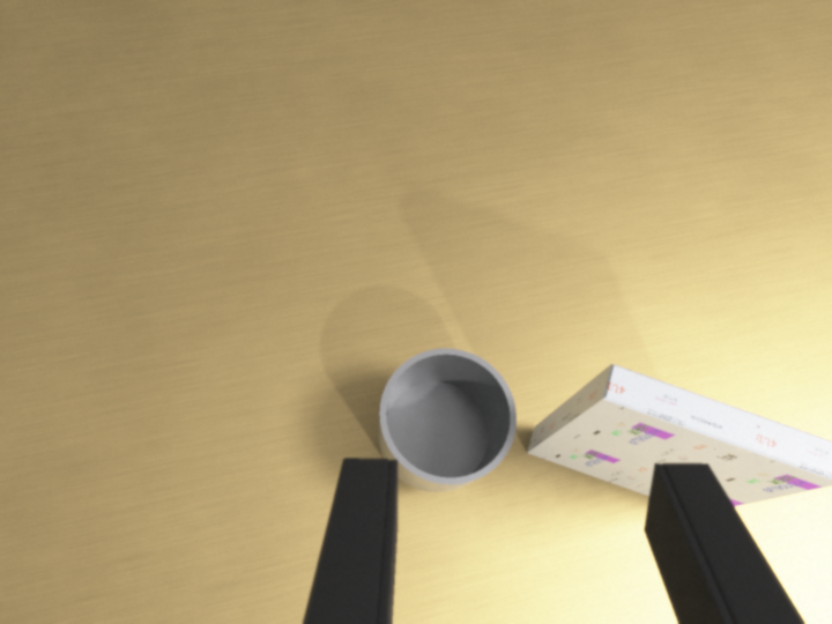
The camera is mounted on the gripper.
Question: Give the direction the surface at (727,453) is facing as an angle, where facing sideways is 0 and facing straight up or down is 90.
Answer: 0°

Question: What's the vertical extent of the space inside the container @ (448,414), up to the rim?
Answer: 3.7 cm

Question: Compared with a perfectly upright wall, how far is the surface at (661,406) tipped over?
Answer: 90°

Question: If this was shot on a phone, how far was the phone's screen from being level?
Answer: 21°

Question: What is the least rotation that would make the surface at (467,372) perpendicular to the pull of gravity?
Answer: 87°

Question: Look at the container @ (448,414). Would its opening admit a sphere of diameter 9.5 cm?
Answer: no

